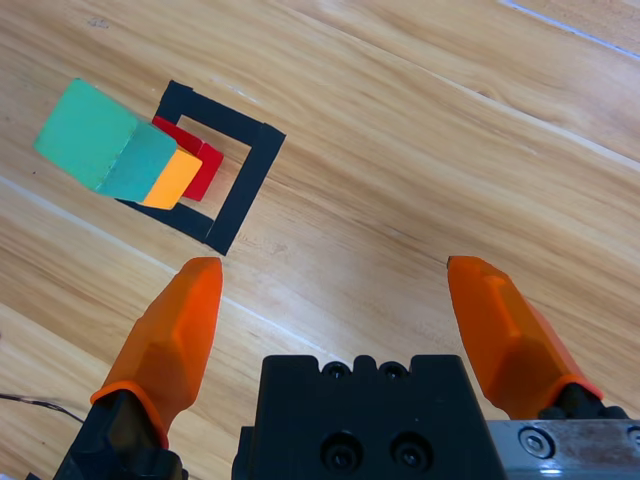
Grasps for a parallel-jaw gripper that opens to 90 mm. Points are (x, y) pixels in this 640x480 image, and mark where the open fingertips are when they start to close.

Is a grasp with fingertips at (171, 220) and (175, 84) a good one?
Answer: No

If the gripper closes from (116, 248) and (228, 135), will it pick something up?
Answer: No

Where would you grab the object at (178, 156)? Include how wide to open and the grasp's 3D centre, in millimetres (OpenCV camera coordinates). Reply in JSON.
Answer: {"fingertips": [[115, 218], [122, 84]], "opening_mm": 73, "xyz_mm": [-109, -53, 211]}

